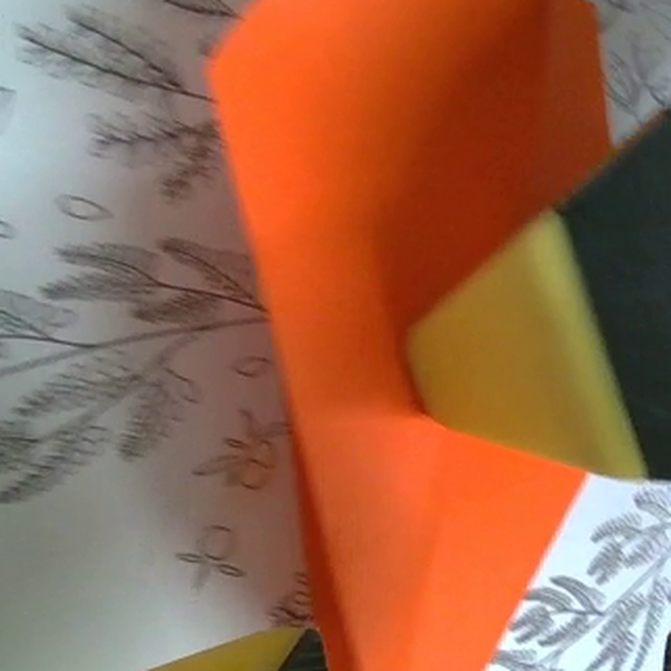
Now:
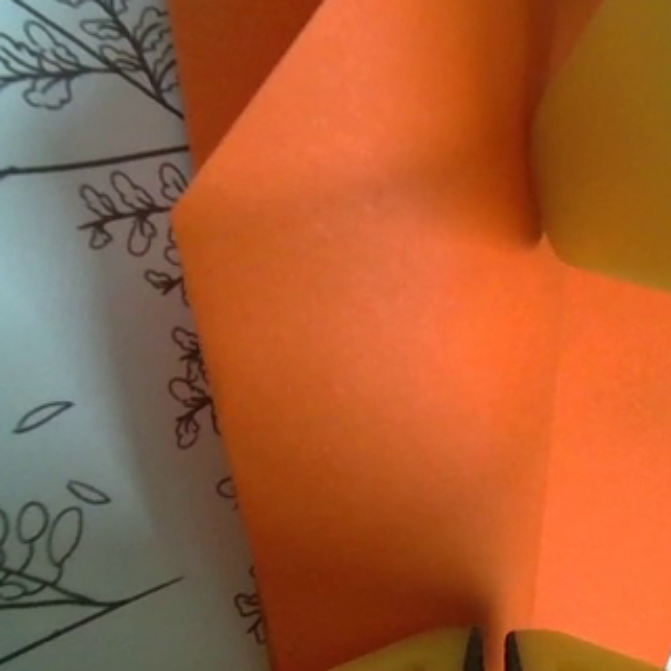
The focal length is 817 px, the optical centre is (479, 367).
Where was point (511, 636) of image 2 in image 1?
on the gripper
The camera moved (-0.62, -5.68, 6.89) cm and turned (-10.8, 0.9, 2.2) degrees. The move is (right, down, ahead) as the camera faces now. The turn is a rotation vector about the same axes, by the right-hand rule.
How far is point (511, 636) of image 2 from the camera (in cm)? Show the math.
Match in image 1: it moves with the camera, so can't triangulate
Depth ≈ 8.7 cm
